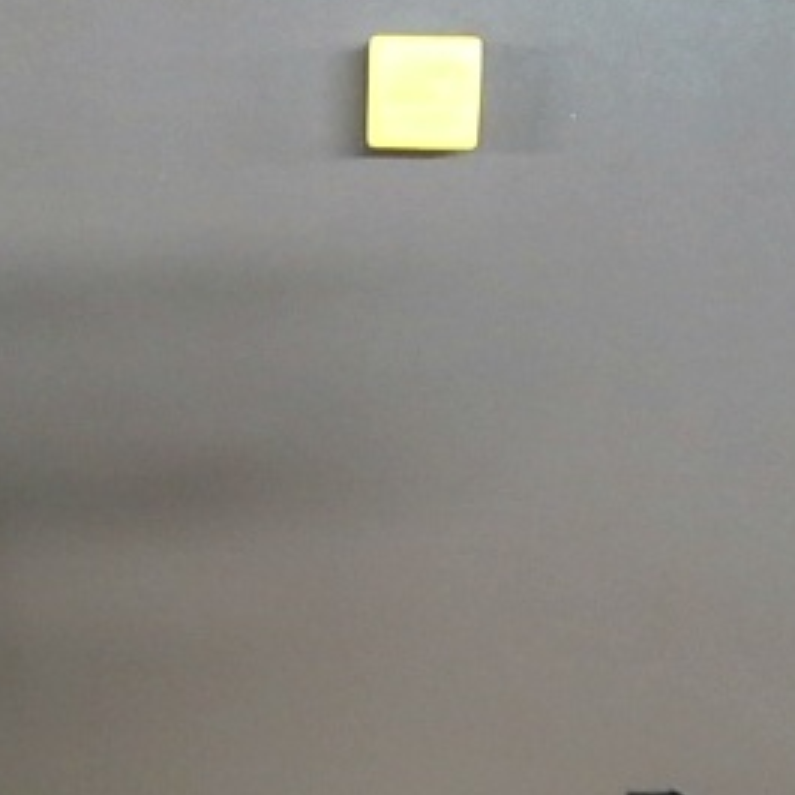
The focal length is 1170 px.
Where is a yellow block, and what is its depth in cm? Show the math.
Position in the image: (424, 79)
Edges: (422, 151), (426, 37)
Span in the image = √((426 − 422)² + (151 − 37)²) = 114 px
True span ≈ 5.0 cm
Distance from the camera = focal length × true span ÷ span in the image = 1170 × 5.0 ÷ 114 = 51.3 cm
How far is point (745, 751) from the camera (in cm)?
65.3
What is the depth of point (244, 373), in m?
0.605
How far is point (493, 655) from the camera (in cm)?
64.1
